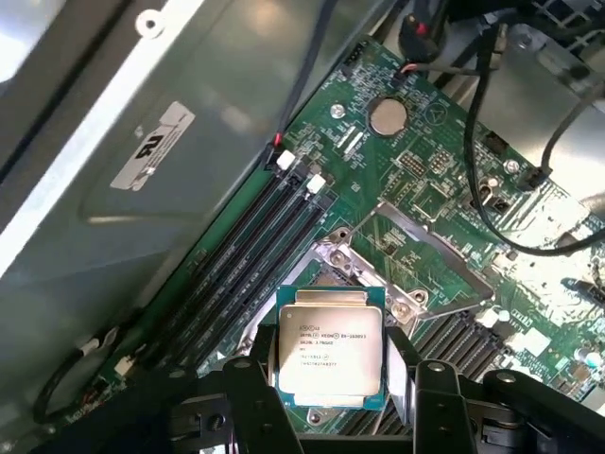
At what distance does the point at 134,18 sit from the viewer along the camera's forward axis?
2.52 inches

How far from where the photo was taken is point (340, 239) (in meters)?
0.215

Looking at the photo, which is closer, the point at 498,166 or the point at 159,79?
the point at 159,79

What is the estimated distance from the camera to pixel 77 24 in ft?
0.208

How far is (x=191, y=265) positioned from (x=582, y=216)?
22.5cm

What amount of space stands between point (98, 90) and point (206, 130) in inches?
2.64

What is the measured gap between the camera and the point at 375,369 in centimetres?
13.7

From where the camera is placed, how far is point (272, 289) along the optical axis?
0.721 ft

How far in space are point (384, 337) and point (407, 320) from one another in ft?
0.236

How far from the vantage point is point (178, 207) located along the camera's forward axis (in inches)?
6.36

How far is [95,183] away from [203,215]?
10.8 centimetres

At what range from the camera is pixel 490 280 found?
0.211m

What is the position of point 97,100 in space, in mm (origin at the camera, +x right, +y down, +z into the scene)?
(-36, -23, 65)

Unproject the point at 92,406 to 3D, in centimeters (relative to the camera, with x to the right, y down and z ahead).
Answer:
(-13.2, 11.0, 23.2)

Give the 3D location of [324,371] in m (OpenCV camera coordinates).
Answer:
(0.008, 0.052, 0.137)

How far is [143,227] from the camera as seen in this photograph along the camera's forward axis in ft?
0.472

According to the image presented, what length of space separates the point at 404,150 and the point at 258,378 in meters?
0.159

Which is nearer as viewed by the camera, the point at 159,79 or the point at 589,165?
the point at 159,79

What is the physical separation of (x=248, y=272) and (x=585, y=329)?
194 millimetres

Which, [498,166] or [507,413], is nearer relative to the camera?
[507,413]

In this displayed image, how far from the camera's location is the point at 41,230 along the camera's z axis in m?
0.070

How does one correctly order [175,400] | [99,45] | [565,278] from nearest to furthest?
[99,45]
[175,400]
[565,278]

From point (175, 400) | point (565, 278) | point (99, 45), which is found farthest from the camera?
point (565, 278)
